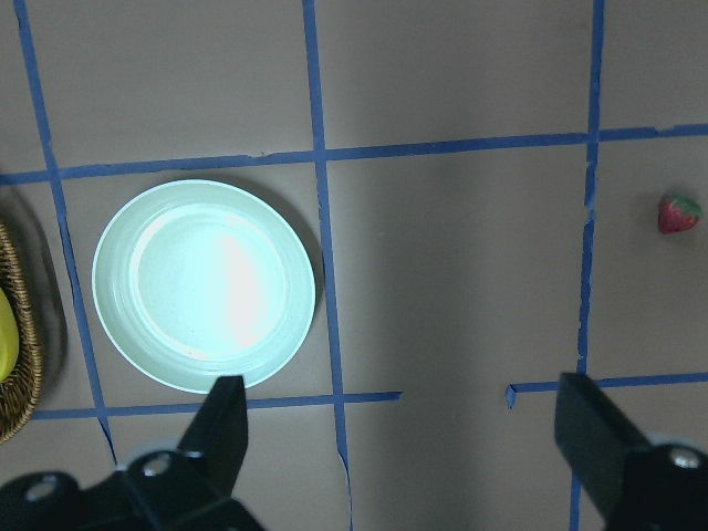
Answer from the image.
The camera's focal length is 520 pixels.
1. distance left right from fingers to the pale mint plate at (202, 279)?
16.5 cm left, approximately.
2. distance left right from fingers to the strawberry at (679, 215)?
25.2 cm right, approximately.
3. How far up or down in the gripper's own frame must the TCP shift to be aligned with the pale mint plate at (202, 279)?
It's 4.1 cm down in the gripper's frame.
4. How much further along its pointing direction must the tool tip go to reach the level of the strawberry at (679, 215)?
The strawberry at (679, 215) is 29.7 cm ahead.
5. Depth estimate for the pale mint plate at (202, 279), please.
Depth: 47.4 cm.
